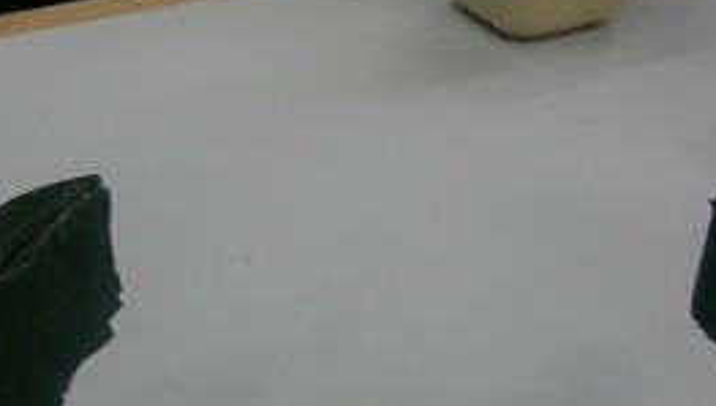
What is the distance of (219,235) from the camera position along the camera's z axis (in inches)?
8.70

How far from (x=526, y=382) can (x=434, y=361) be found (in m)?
0.027

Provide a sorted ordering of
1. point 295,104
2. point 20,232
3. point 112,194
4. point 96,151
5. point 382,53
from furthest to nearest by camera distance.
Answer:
point 382,53, point 295,104, point 96,151, point 112,194, point 20,232

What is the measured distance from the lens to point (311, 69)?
0.316 meters

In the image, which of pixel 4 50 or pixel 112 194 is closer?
pixel 112 194

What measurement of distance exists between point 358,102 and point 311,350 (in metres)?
0.143

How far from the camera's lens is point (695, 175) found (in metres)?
0.242

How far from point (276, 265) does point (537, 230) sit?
9.7cm

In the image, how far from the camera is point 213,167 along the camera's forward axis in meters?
0.253

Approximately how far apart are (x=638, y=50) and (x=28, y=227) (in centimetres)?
33.2

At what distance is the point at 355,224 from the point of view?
224 mm

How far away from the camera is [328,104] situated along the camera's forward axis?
11.35 inches

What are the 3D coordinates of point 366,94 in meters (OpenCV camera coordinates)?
(0.004, -0.055, 0.295)

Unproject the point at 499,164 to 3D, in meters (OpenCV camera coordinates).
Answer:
(0.059, -0.016, 0.250)

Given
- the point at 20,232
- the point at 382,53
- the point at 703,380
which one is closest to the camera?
the point at 20,232

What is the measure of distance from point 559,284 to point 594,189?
56mm

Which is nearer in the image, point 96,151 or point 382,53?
point 96,151

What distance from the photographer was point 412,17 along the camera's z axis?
1.190ft

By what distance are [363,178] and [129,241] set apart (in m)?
0.094

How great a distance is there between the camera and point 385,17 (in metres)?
0.364

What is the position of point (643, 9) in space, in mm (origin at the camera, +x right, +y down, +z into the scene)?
(179, -121, 366)

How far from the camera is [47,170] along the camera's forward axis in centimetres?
25.4

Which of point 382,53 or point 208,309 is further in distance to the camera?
point 382,53
